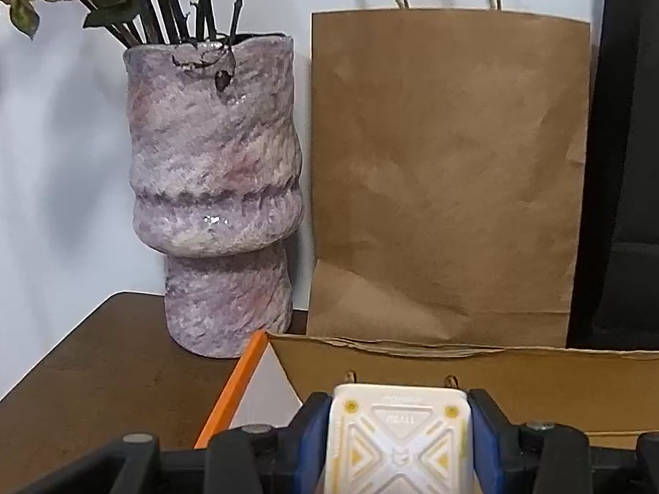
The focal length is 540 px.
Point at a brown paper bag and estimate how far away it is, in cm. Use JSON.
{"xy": [448, 120], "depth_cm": 38.0}
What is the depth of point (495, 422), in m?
0.12
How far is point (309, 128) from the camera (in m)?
0.44
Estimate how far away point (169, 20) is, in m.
0.32
